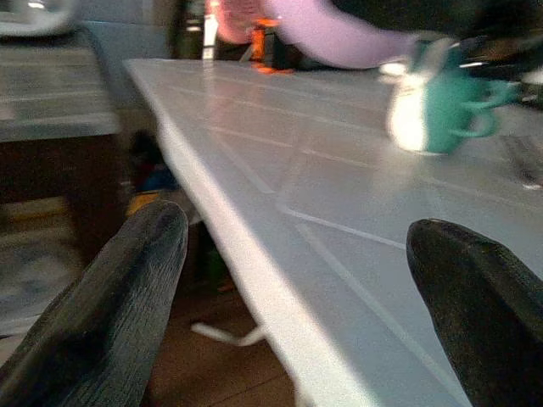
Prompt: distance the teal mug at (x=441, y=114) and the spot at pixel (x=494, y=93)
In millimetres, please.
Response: Looks like 41 mm.

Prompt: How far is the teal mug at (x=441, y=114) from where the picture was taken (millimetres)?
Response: It's 301 mm away.

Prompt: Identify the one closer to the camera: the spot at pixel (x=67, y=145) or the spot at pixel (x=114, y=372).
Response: The spot at pixel (x=114, y=372).

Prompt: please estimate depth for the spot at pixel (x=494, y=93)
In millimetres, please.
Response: Roughly 274 mm from the viewpoint.

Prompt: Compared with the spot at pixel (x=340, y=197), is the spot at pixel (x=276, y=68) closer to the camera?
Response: no

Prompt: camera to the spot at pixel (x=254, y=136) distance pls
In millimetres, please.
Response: 329 mm from the camera.

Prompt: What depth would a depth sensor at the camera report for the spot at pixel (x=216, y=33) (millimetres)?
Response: 635 mm.

